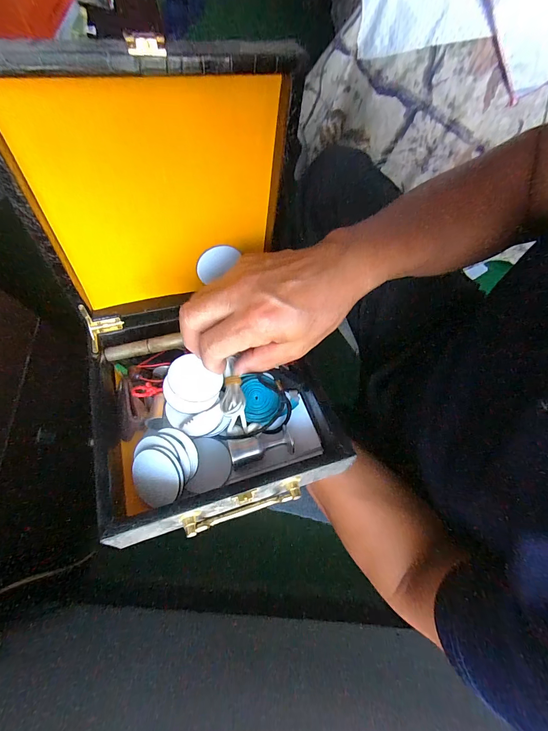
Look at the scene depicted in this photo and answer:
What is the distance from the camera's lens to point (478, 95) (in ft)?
1.648

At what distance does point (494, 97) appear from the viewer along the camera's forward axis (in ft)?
1.652

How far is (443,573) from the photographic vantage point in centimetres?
25.6

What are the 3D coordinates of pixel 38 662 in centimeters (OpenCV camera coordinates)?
(-25.0, 31.3, 31.0)

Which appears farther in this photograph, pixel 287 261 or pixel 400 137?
pixel 400 137

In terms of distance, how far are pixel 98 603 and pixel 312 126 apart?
807mm

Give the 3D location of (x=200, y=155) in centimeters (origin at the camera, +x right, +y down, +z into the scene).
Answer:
(-5.7, -15.5, 23.5)

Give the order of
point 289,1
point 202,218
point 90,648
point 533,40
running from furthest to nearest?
point 289,1 > point 533,40 > point 90,648 > point 202,218

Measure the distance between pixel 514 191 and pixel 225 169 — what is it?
243 mm

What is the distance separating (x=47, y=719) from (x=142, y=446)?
0.908 feet

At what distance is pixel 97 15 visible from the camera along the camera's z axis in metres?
0.957

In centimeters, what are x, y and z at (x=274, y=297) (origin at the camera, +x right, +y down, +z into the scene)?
(-0.2, -4.8, 22.4)

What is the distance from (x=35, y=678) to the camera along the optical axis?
0.297 meters

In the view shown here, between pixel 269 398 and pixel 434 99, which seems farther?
pixel 434 99

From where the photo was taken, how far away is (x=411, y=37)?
0.468 m

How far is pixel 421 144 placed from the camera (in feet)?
1.849

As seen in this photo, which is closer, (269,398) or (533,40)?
(269,398)

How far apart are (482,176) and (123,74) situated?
288 millimetres

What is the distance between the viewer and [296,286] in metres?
0.230

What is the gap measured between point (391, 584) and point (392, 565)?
2.0 cm

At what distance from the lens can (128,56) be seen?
16.9cm

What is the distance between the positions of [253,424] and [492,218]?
10.86 inches

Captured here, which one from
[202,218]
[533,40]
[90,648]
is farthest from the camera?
[533,40]
